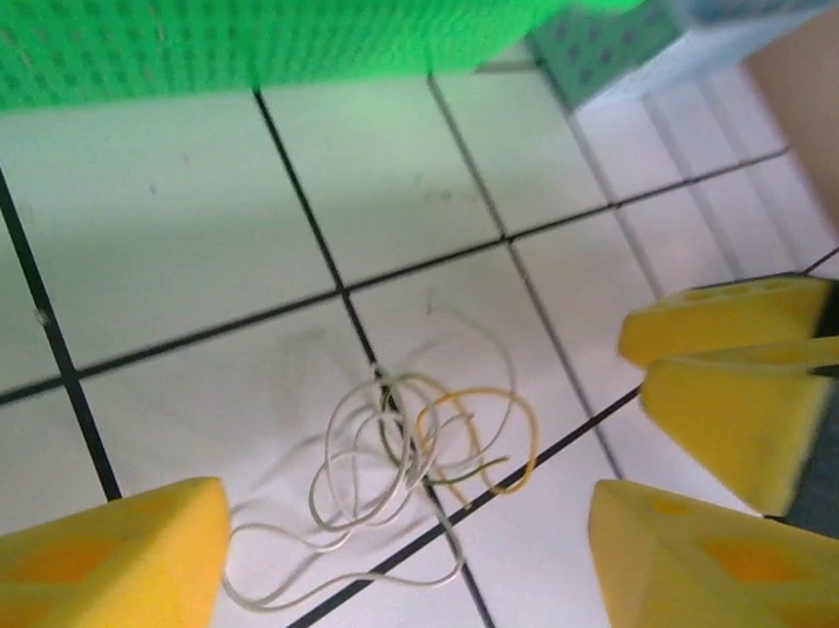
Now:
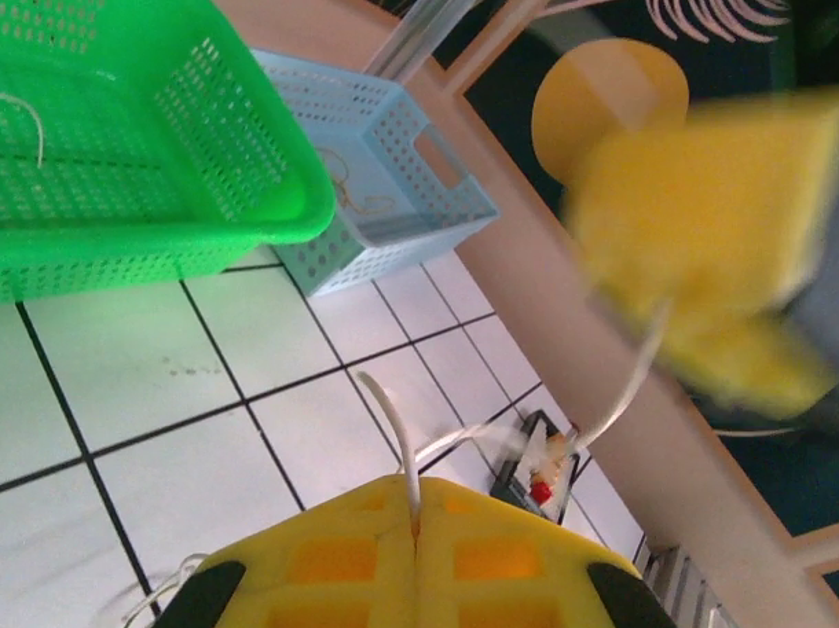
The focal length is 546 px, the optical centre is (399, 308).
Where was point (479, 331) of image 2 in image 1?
[767, 175]
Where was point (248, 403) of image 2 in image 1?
[509, 242]
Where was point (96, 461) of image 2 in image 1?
[352, 297]
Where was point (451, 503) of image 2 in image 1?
on the gripper
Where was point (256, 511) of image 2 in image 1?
[522, 377]
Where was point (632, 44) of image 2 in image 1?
out of view
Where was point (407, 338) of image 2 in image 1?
[683, 176]
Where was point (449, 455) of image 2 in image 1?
hidden
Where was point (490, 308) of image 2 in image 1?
[782, 143]
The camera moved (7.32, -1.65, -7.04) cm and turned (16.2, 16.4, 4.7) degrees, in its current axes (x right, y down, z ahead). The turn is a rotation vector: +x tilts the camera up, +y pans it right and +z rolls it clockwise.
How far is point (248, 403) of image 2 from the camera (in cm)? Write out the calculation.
Match in image 1: (509, 242)
Lens distortion: small
Corrected for the turn = (509, 242) rotated by (-16.2, -16.4, -4.7) degrees = (351, 396)
Parallax in x = 351 - 248 = 103 px
Pixels from centre = 351 - 399 = -48 px
Depth = (focal length * move right - pixels from centre * move ahead) / parallax = (546 * 7.32 - (-48) * (-7.04)) / 103 = (3996.72 - 337.92) / 103 = 3658.8 / 103 = 35.5 cm
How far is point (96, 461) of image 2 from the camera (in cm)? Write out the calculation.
Match in image 1: (352, 297)
Lens distortion: small
Corrected for the turn = (352, 297) rotated by (-16.2, -16.4, -4.7) degrees = (186, 472)
Parallax in x = 186 - 96 = 90 px
Pixels from centre = 186 - 399 = -213 px
Depth = (focal length * move right - pixels from centre * move ahead) / parallax = (546 * 7.32 - (-213) * (-7.04)) / 90 = (3996.72 - 1499.52) / 90 = 2497.2 / 90 = 27.7 cm
